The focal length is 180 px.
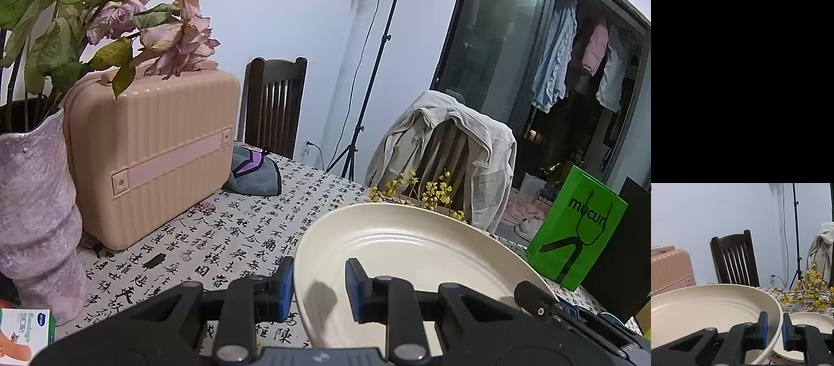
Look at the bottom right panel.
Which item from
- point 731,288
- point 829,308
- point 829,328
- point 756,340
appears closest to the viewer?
point 756,340

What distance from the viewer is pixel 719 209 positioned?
1.045 meters

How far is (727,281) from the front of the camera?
105.7 cm

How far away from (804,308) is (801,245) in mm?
1343

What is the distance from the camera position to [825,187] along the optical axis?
159.7 centimetres

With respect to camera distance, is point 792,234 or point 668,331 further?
point 792,234

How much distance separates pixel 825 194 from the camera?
162.1 centimetres

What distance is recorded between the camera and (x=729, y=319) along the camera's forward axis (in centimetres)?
19.5

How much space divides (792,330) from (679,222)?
0.819 metres

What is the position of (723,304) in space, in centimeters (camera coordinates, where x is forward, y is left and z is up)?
(21.8, 2.5, -3.8)

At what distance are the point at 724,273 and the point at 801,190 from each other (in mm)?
1264

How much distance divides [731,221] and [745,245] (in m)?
0.223

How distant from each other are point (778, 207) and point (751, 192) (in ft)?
2.006

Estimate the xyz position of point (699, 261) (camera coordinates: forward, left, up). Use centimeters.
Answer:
(92.5, 23.5, 6.7)

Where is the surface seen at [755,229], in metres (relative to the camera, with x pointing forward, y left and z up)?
(1.463, -0.104, 0.384)

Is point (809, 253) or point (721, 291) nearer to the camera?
point (721, 291)

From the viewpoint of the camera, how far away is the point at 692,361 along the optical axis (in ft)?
0.195

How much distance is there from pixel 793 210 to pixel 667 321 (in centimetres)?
176.0

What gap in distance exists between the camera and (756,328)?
0.335 feet

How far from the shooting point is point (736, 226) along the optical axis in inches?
48.19

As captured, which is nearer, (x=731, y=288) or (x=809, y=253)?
(x=731, y=288)

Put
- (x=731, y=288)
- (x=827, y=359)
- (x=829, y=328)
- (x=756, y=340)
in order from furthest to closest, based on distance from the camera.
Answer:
1. (x=829, y=328)
2. (x=731, y=288)
3. (x=756, y=340)
4. (x=827, y=359)

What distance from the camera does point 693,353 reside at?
0.066m
